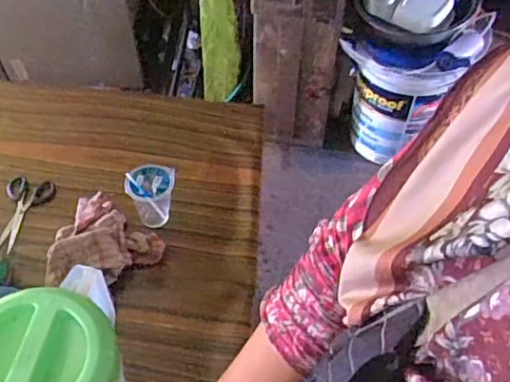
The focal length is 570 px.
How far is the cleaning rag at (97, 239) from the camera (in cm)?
88.2
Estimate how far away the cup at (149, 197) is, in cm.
90.0
